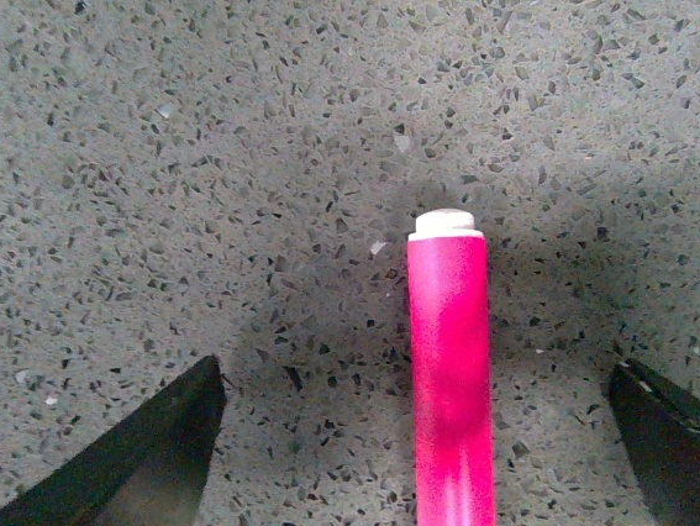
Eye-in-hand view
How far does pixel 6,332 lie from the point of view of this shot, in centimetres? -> 11.1 cm.
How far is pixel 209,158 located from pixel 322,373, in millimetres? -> 52 mm.
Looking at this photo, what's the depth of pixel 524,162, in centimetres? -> 10.1 cm.
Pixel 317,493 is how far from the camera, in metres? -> 0.103 m.
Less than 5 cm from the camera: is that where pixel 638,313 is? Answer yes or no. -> No.
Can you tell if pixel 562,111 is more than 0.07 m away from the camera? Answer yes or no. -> Yes.
